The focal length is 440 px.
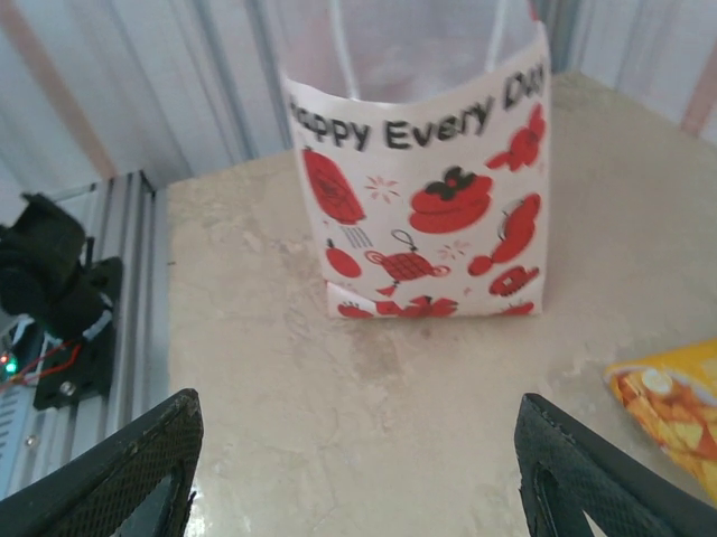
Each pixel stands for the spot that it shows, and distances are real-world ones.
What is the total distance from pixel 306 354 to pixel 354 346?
4.7 centimetres

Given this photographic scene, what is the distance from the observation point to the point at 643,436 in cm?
33.2

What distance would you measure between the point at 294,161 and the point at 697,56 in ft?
1.790

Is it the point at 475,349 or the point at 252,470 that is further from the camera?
the point at 475,349

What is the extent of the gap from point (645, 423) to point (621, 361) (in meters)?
0.061

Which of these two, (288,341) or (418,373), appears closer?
(418,373)

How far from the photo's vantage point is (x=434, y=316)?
40.8 cm

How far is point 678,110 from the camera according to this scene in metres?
0.592

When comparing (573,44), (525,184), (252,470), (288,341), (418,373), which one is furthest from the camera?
(573,44)

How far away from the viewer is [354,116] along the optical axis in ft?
0.764

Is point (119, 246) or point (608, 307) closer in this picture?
point (608, 307)

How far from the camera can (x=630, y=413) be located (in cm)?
34.4

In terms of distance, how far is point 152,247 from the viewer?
580mm

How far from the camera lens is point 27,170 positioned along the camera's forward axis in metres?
0.669

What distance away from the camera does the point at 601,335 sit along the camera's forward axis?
1.300 feet

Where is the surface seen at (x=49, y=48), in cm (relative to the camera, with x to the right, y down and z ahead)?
(-40.4, -28.7, 57.7)

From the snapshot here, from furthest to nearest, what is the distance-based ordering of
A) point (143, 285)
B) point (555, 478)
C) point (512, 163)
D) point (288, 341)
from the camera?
point (143, 285) > point (288, 341) > point (512, 163) > point (555, 478)

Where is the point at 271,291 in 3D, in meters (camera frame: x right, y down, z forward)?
(-0.094, 0.028, 0.491)

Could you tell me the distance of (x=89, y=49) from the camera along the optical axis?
590mm

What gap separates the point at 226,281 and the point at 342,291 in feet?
0.567

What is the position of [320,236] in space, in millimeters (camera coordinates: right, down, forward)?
(-28, -24, 356)

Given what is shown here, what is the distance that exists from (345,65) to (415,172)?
7.02 inches

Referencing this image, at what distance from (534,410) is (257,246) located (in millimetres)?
489
